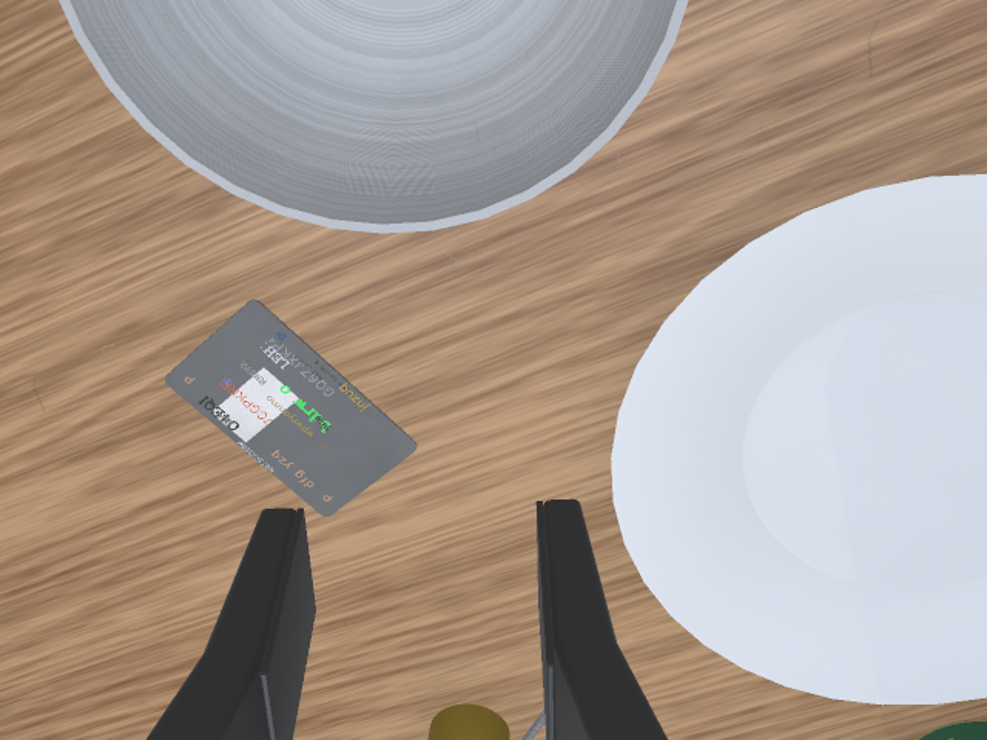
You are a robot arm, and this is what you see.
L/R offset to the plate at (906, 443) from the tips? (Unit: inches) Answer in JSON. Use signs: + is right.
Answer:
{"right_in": 6.3}
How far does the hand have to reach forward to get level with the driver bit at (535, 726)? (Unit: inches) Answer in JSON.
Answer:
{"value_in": 12.0}
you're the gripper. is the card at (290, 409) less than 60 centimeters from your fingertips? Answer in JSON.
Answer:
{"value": true}
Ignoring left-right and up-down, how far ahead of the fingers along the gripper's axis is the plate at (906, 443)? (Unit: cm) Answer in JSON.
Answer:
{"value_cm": 28.6}
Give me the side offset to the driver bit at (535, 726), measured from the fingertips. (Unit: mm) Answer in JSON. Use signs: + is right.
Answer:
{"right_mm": 28}
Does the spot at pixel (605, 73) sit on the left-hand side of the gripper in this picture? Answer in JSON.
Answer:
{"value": false}
